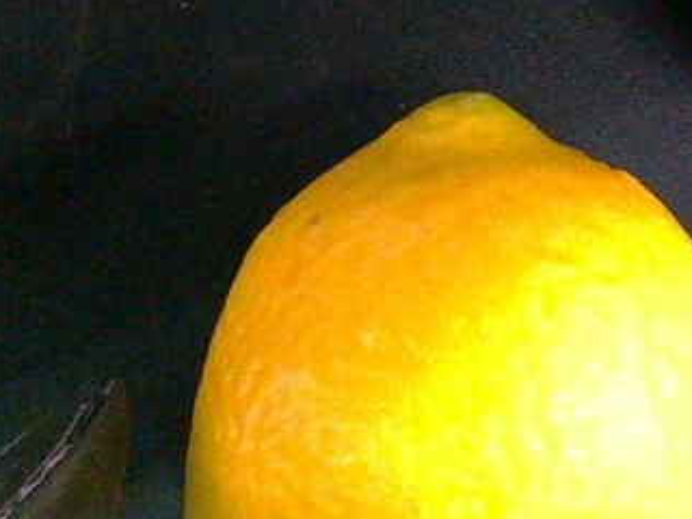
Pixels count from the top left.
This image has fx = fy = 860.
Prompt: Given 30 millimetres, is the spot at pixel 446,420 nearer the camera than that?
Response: No

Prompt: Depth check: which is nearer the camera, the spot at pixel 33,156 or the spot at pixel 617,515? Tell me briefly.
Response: The spot at pixel 617,515, it seems.

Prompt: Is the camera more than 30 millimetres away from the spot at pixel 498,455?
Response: Yes

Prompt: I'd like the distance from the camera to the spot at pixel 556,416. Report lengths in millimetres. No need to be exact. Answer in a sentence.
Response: I'd estimate 77 millimetres.

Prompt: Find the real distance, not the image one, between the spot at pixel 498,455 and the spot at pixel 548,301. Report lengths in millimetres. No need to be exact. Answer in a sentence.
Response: I'd say 15 millimetres.

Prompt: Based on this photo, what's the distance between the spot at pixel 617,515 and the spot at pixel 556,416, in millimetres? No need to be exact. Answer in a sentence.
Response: It's about 11 millimetres.

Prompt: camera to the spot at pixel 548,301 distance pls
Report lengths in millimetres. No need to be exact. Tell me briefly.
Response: 79 millimetres.

